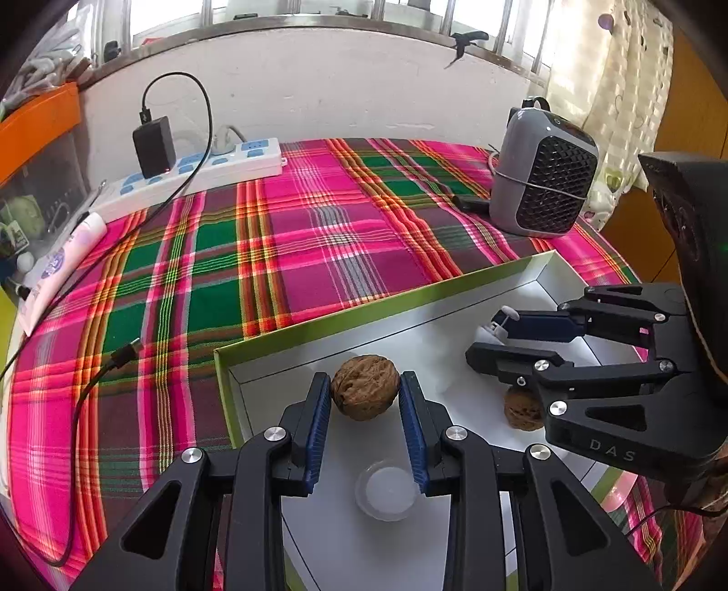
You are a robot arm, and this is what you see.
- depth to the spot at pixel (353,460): 4.6 inches.
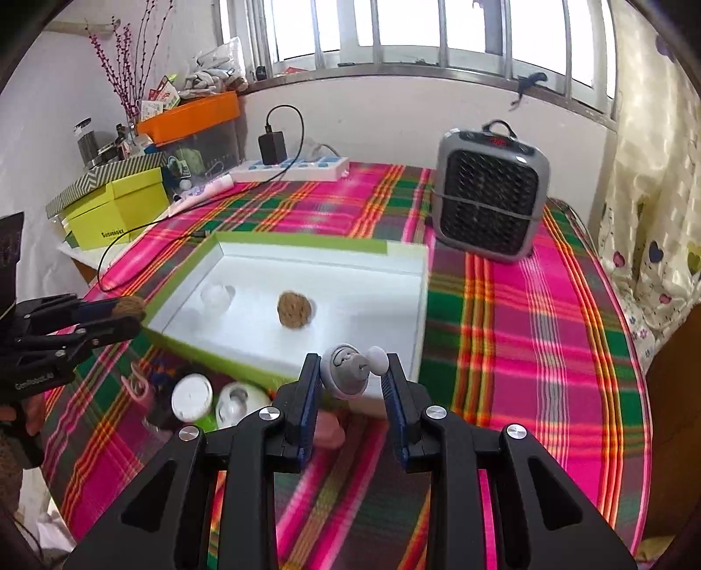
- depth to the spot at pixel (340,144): 22.5 inches.
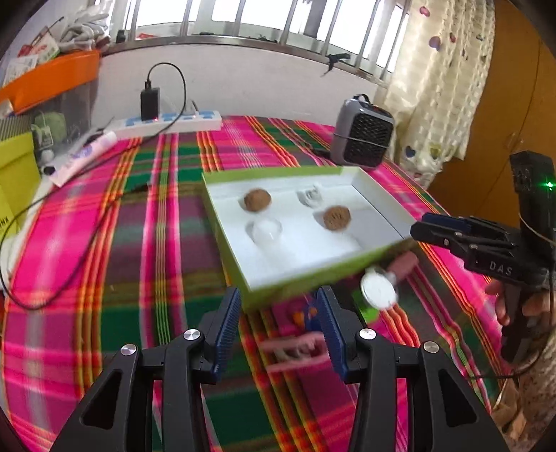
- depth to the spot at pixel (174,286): 6.4 inches.
